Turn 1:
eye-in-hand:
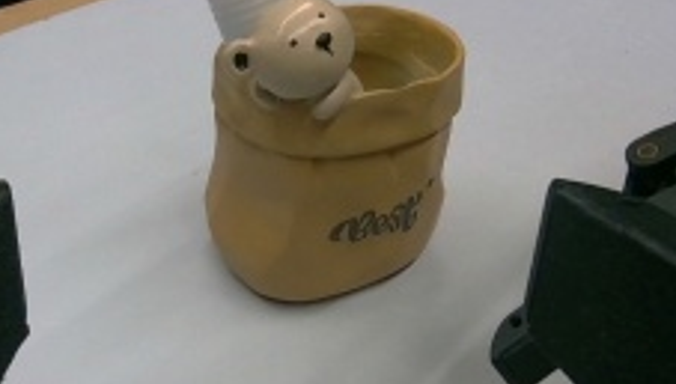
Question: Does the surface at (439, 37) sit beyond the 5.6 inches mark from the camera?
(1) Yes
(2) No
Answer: 1

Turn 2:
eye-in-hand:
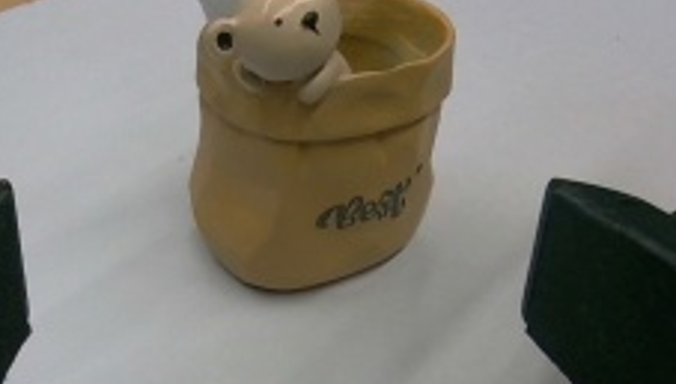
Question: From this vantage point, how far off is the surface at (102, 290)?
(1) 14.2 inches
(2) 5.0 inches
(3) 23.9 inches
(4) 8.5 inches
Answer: 4

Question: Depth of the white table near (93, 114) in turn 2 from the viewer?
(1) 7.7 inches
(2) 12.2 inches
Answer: 2

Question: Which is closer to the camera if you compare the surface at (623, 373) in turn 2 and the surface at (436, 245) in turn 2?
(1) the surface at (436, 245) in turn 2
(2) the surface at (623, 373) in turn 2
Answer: 2

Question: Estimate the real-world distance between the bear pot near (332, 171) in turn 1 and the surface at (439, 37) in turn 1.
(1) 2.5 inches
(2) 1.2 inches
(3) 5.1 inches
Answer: 1

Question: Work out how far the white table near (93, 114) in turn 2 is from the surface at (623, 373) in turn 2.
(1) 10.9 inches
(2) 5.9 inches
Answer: 1

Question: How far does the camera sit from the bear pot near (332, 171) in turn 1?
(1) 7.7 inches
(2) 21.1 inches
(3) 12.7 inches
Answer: 1

